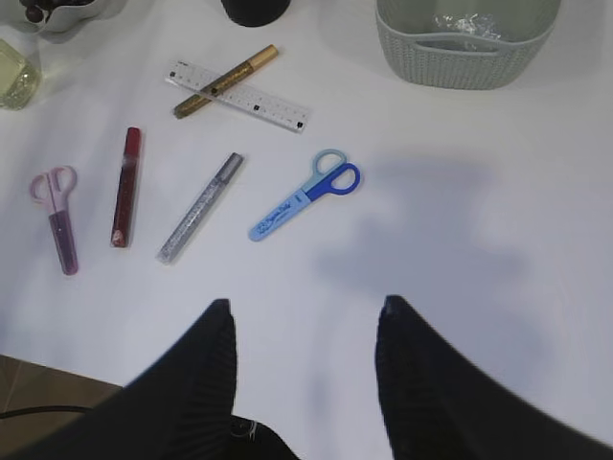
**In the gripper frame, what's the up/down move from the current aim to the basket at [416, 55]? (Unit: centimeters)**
up by 2.8

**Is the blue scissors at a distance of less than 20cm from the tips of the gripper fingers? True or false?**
False

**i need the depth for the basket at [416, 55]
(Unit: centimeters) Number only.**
41.0

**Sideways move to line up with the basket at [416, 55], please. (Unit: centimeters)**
right by 10.4

